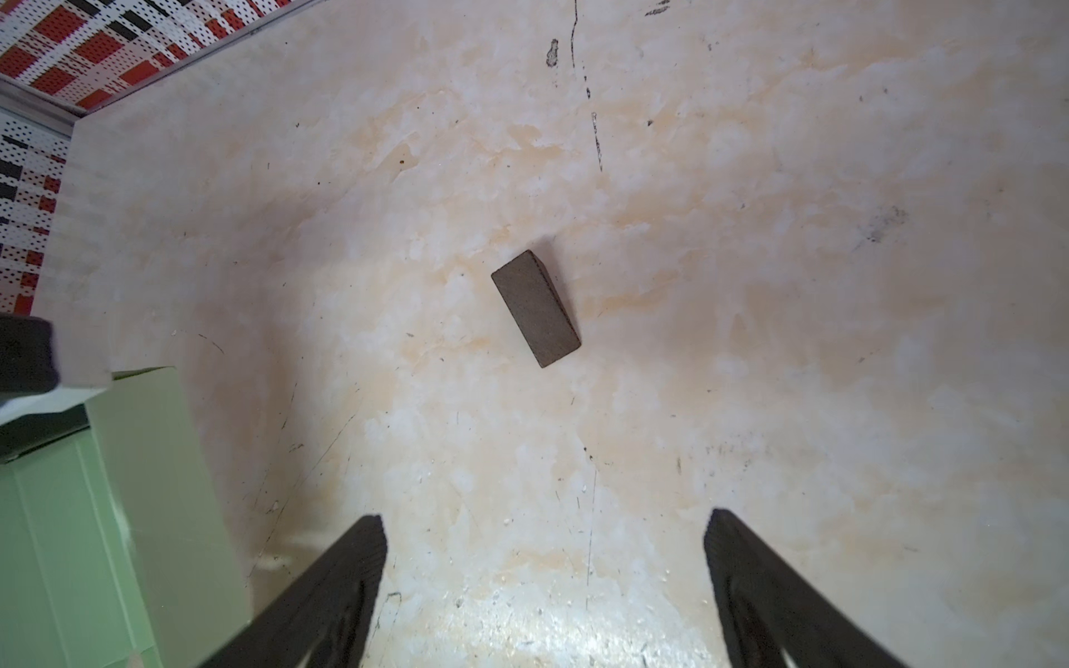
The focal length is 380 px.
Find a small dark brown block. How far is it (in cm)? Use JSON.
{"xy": [535, 308], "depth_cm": 23.2}
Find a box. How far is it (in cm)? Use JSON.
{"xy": [145, 491], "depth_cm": 20.2}
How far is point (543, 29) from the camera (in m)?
0.284
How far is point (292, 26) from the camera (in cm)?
39.8
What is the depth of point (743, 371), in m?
0.200
